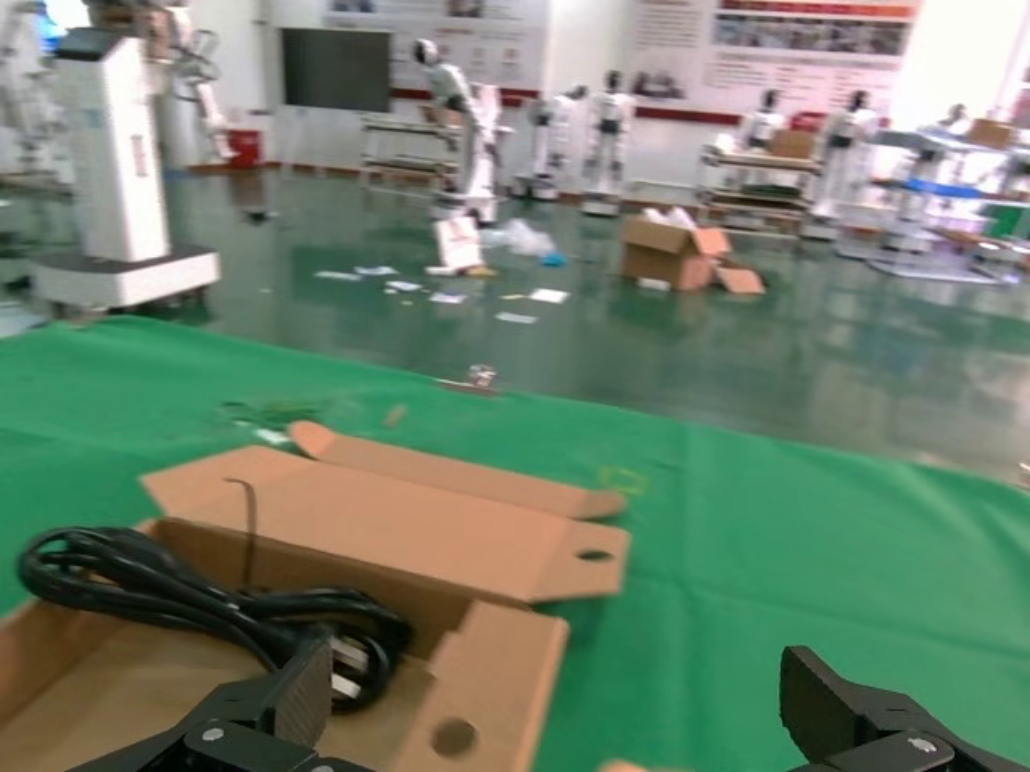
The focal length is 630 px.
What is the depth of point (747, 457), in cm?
62.9
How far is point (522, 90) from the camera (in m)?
5.513
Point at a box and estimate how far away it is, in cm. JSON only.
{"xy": [678, 256], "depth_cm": 390.2}
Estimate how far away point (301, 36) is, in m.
5.448
